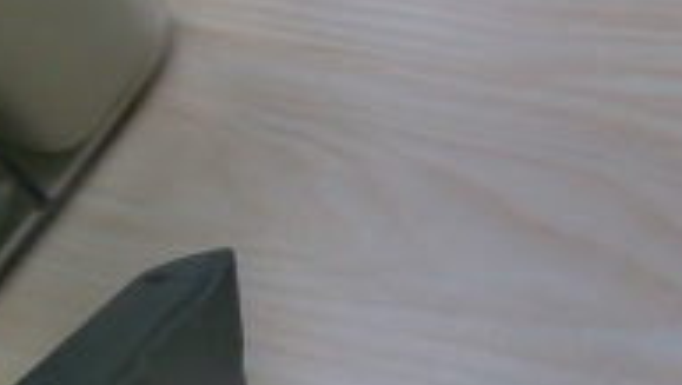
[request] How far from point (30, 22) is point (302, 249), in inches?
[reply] 3.0 inches
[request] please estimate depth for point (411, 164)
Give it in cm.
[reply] 18.1 centimeters
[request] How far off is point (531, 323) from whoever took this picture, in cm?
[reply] 14.8 centimeters
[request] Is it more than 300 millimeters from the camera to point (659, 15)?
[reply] no
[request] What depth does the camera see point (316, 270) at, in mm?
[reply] 169 millimeters
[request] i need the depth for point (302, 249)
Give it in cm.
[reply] 17.4 centimeters
